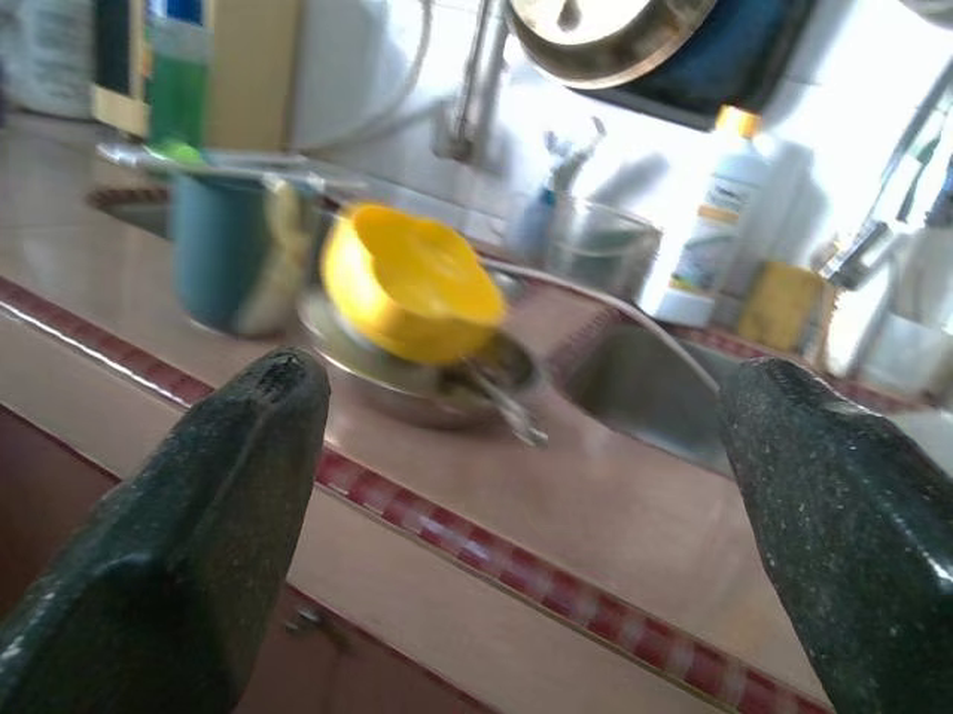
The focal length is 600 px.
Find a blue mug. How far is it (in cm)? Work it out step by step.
Pixel: (243, 231)
Endpoints: (241, 335), (244, 179)
Size in pixels = sqrt((244 - 241)^2 + (335 - 179)^2) = 156 px
Real size ≈ 9.2 cm
Depth = focal length * real size / size in pixels = 600 * 9.2 / 156 = 35.4 cm
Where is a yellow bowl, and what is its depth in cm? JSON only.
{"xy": [405, 278], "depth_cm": 36.8}
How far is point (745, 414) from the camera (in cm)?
9.2
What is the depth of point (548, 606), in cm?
22.8
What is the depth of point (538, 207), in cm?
70.1
